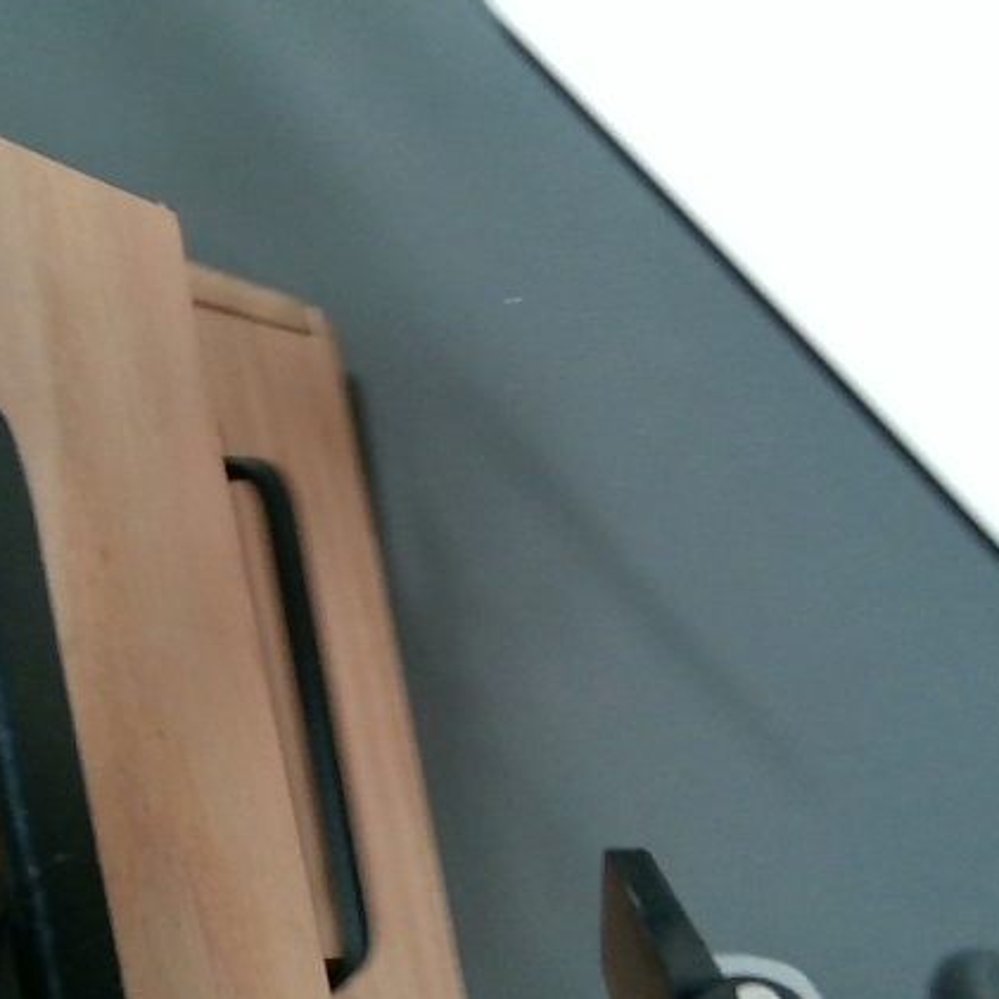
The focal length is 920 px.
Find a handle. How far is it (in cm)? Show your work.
Pixel: (245, 468)
Edge pixels: (254, 458), (357, 970)
Size in pixels = √((357 − 254)² + (970 − 458)²) = 522 px
True size ≈ 16.8 cm
Distance = focal length × true size / size in pixels = 920 × 16.8 / 522 = 29.6 cm
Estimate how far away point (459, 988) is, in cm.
39.1
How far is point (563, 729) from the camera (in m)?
0.374
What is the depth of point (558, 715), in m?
0.374
